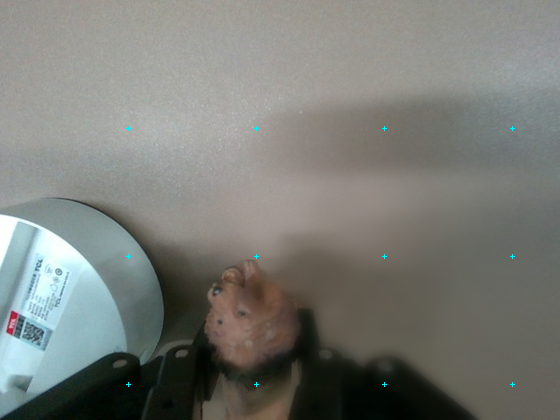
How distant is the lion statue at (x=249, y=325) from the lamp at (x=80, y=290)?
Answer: approx. 9.2 cm
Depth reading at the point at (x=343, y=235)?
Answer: approx. 17.0 cm
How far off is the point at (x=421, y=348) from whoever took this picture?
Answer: approx. 17.7 cm
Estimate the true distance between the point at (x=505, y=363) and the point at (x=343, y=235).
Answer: approx. 10.8 cm
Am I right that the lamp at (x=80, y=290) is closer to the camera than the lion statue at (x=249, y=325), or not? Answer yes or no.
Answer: no
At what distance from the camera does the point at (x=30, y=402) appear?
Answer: approx. 9.2 cm
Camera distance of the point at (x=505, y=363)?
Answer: approx. 17.3 cm
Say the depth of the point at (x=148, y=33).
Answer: approx. 16.0 cm
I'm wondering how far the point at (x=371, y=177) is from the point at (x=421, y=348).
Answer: approx. 9.5 cm
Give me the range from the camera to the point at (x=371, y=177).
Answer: approx. 16.1 cm
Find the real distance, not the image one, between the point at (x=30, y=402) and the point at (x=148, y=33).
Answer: approx. 15.3 cm
